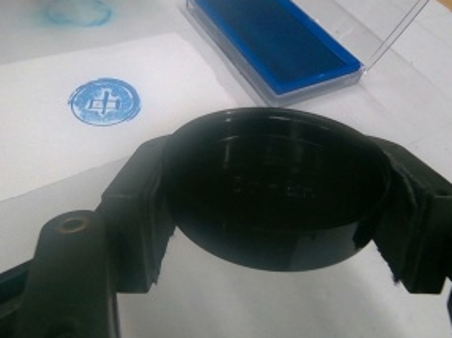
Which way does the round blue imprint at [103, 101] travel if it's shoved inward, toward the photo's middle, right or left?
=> right
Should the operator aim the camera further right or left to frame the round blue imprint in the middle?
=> left
